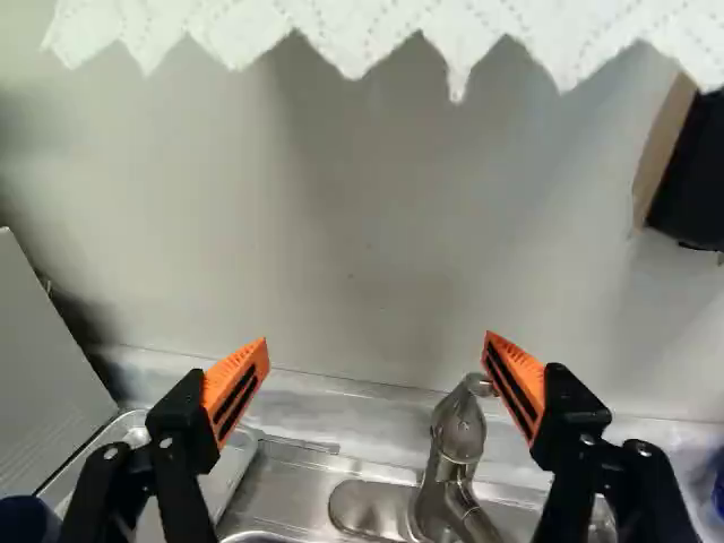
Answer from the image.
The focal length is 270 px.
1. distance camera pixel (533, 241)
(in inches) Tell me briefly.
Looking through the camera, pixel (533, 241) is about 10.2 inches away.
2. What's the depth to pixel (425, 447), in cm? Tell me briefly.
From where the picture was taken, pixel (425, 447) is about 38.3 centimeters away.
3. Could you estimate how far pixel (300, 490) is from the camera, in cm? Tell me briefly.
Measured from the camera, pixel (300, 490) is 35.3 centimeters away.
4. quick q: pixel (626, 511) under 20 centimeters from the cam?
Yes.
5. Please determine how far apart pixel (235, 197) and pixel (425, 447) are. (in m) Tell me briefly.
The distance of pixel (235, 197) from pixel (425, 447) is about 0.406 meters.
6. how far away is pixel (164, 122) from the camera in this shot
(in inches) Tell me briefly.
The depth of pixel (164, 122) is 10.3 inches.
